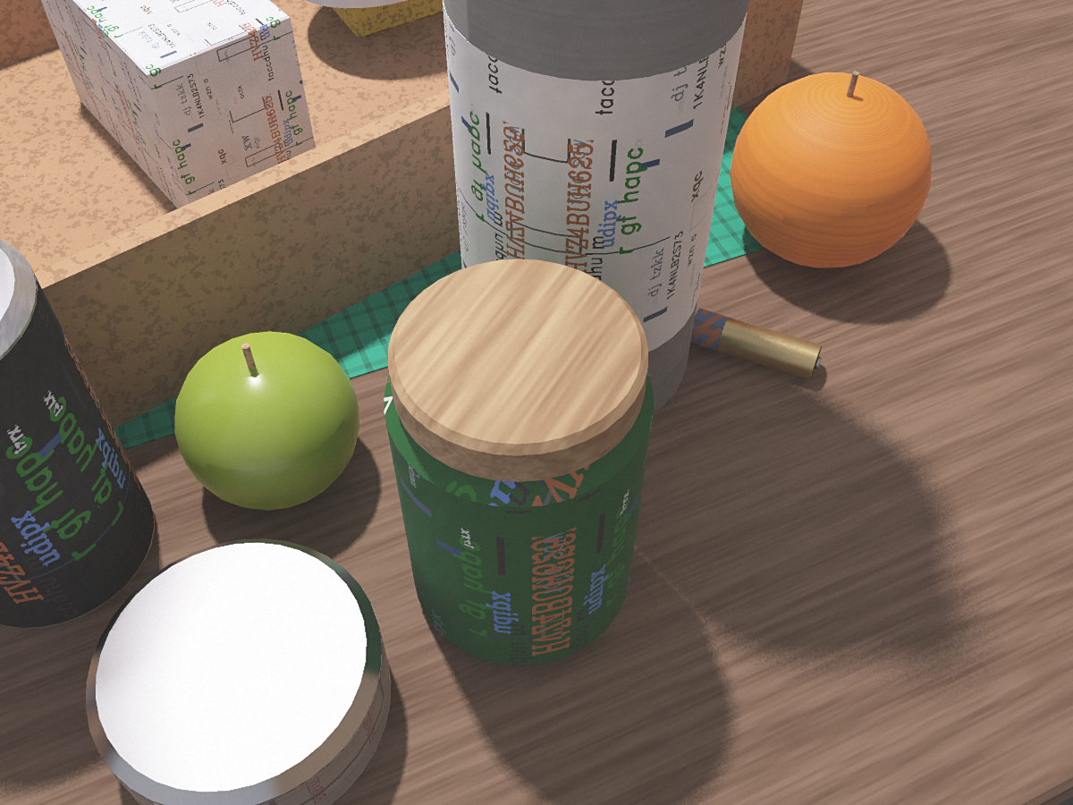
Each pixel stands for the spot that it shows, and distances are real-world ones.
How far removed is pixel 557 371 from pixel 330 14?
1.261ft

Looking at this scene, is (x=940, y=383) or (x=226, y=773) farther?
(x=940, y=383)

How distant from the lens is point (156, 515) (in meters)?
0.381

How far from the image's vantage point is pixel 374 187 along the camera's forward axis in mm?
410

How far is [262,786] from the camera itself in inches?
11.31

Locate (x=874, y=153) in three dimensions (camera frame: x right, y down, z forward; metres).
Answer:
(0.127, -0.094, 0.403)

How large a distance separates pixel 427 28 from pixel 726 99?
0.979 feet

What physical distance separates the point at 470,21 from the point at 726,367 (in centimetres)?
18.9

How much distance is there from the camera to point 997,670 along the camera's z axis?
345mm

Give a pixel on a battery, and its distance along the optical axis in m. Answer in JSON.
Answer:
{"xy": [756, 343], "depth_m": 0.416}

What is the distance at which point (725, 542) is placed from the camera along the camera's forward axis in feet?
1.228

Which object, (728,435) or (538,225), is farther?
(728,435)

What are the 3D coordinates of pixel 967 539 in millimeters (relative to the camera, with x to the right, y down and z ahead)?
(151, 48, 375)

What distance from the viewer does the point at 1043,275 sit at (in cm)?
45.7

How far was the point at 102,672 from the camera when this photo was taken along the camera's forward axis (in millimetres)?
306

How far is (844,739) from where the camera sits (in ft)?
1.084

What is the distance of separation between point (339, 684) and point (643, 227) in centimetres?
16.2

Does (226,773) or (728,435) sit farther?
(728,435)

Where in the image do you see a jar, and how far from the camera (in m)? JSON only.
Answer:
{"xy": [519, 454], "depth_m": 0.255}
